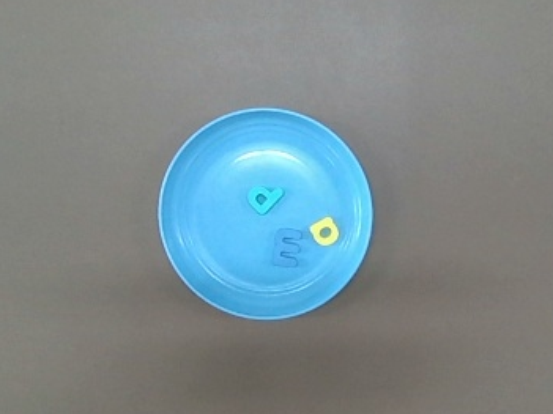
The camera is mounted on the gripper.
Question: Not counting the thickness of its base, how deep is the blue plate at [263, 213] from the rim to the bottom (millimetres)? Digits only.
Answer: 20

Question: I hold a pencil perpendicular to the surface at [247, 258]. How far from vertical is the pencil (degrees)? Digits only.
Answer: 3

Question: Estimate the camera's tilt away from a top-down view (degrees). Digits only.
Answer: 7

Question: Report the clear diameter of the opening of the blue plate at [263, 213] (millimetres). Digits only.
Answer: 186

